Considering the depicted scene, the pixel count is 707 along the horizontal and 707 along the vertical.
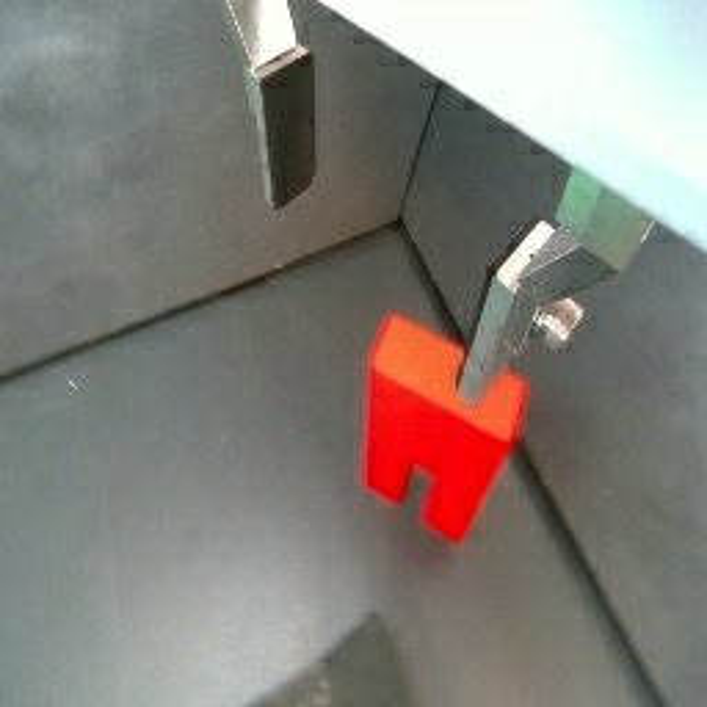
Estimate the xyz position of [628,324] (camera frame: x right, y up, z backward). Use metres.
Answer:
(0.157, 0.013, -0.238)

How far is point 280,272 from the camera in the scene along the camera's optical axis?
346 millimetres

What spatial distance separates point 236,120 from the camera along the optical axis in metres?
0.312

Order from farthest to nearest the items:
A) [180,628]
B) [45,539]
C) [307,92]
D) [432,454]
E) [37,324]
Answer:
1. [37,324]
2. [45,539]
3. [180,628]
4. [432,454]
5. [307,92]

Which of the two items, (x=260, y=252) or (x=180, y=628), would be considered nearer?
(x=180, y=628)

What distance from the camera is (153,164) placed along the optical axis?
0.302 meters

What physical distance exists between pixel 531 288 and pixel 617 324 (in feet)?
0.571

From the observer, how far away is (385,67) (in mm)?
334

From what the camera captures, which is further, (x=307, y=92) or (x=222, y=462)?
(x=222, y=462)

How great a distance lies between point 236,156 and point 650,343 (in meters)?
0.279

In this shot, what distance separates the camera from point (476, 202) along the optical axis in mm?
310

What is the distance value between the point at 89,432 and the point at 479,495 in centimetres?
24.8

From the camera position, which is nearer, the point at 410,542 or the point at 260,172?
the point at 410,542

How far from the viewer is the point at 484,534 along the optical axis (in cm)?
25.5

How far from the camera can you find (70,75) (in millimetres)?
281

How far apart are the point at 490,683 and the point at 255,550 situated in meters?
0.138

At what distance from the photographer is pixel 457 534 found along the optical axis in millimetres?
245

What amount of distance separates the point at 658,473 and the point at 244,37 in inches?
9.64

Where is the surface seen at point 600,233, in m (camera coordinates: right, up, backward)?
(0.054, 0.019, -0.090)

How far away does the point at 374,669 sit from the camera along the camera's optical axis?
0.197 meters

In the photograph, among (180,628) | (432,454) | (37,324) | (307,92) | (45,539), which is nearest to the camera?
(307,92)

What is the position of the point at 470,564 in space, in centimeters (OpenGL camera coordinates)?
(7.2, -9.0, -24.8)

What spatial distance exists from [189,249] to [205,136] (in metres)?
0.062
